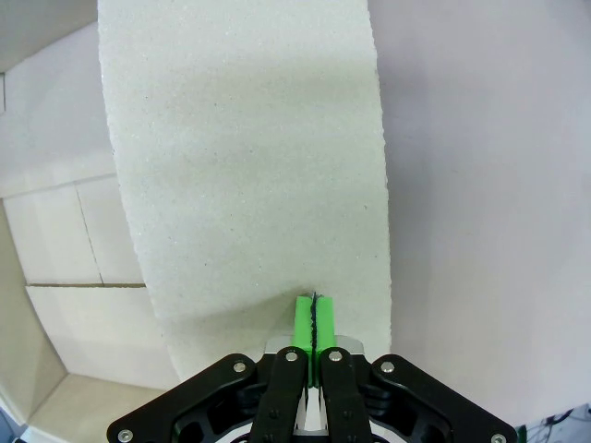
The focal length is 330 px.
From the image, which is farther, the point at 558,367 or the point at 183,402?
the point at 558,367

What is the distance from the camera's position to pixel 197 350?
15.3 centimetres

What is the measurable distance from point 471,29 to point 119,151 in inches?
8.61

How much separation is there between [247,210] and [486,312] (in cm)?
21.2

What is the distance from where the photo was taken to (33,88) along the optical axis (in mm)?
212

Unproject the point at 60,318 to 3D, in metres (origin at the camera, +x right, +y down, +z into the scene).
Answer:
(-0.249, 0.095, 0.284)

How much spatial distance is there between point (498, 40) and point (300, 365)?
229 mm

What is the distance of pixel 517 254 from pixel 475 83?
0.130 m

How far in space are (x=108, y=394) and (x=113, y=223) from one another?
0.195 m

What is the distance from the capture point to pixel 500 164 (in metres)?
0.199

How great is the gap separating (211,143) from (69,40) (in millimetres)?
207

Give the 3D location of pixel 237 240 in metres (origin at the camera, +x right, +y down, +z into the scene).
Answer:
(-0.024, 0.005, 0.139)

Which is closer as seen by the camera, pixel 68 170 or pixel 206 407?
pixel 206 407

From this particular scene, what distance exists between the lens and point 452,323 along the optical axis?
9.45 inches

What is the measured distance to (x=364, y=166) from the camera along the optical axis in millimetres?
129

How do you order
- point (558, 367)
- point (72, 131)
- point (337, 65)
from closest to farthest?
point (337, 65)
point (72, 131)
point (558, 367)

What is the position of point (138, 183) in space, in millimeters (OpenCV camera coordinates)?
(-64, -19, 126)

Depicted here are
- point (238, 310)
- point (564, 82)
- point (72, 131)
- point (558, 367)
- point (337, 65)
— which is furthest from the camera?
point (558, 367)

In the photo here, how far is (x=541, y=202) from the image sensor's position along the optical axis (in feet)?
0.665

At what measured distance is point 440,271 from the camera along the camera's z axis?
228mm

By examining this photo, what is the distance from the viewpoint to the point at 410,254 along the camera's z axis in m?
0.226

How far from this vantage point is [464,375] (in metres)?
0.256

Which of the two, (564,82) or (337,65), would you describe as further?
(564,82)
